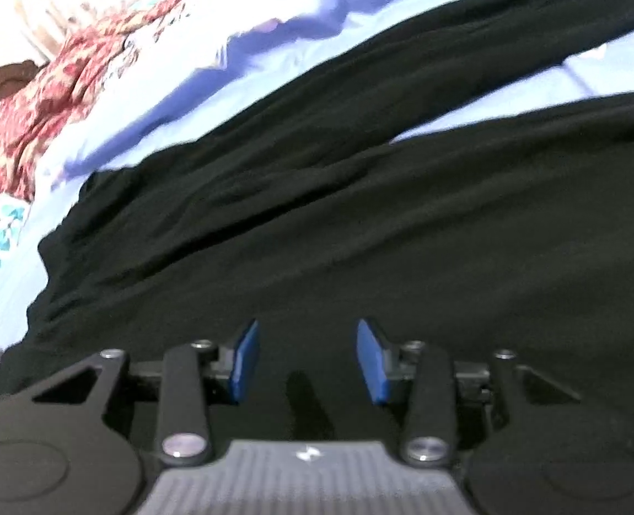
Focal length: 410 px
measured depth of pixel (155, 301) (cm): 30.8
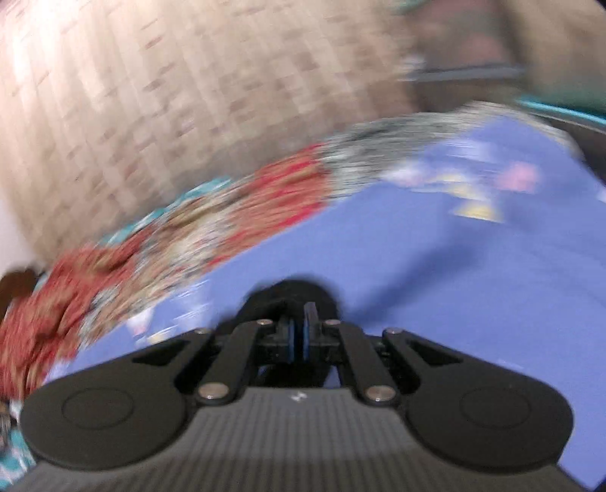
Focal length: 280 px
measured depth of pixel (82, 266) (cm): 91.6
